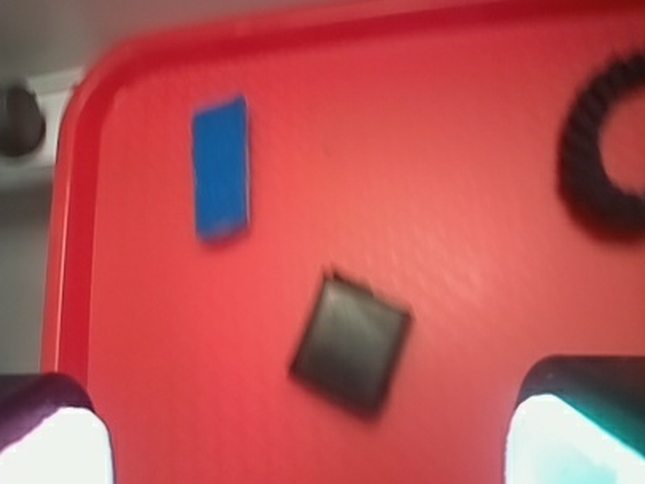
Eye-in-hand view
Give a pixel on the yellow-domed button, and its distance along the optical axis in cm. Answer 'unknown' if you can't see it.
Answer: unknown
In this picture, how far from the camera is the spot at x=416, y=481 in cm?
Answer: approx. 23.8 centimetres
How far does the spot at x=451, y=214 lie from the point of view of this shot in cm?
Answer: approx. 26.0 centimetres
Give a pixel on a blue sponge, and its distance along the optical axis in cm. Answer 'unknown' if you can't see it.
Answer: x=222, y=166, 27.5 centimetres
